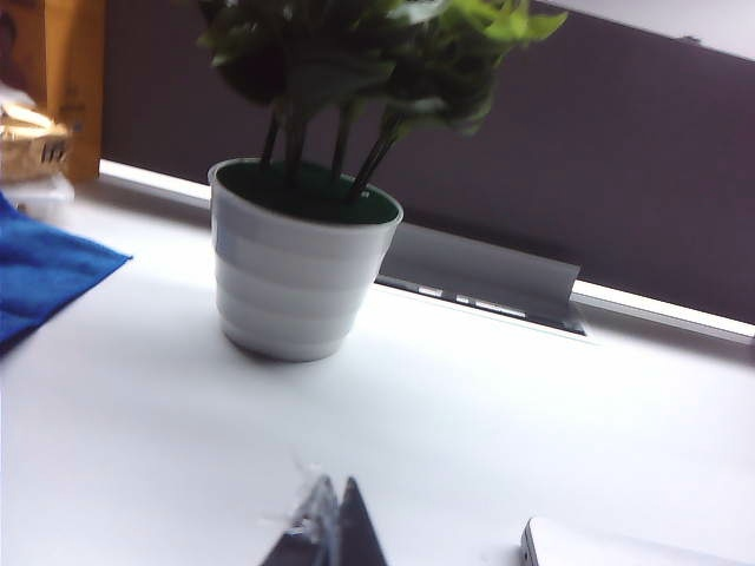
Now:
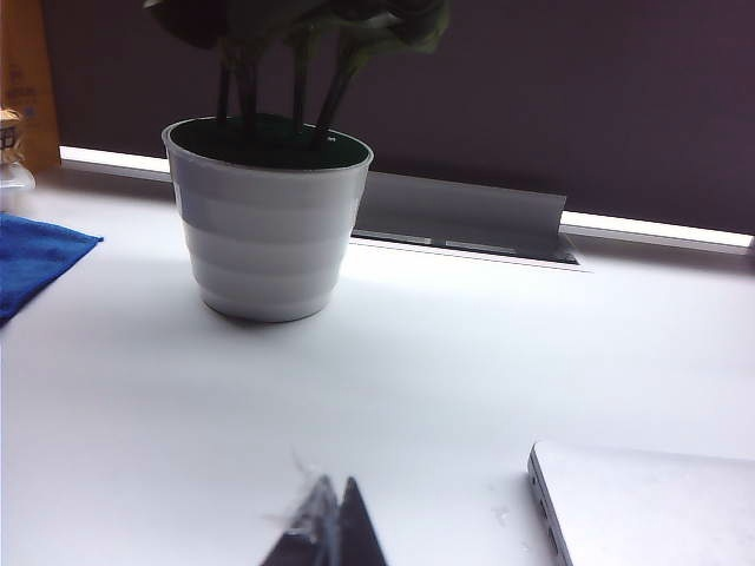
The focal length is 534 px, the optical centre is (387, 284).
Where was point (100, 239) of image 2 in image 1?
[130, 258]
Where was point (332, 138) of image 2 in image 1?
[366, 193]
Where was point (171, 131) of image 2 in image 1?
[217, 171]
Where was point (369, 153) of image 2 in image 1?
[400, 213]
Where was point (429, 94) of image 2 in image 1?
[459, 155]
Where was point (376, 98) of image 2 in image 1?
[408, 152]
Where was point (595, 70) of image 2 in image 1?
[619, 151]
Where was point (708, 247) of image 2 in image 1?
[712, 332]
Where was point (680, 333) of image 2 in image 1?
[679, 418]
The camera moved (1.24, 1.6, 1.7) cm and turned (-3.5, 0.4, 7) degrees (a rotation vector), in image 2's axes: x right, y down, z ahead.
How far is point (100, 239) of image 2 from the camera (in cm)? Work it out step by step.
Same point in image 1: (130, 258)
Lens distortion: small
With the camera's turn undone = (130, 258) rotated by (3.5, -0.4, -7) degrees = (121, 257)
Parallax in x = 121 - 100 = 21 px
Pixels from centre = 121 - 387 = -266 px
Depth = (focal length · move right - pixels from centre · move ahead) / parallax = (534 · 1.24 - (-266) · 1.7) / 21 = (662.16 - (-452.2)) / 21 = 1114.36 / 21 = 53.1 cm
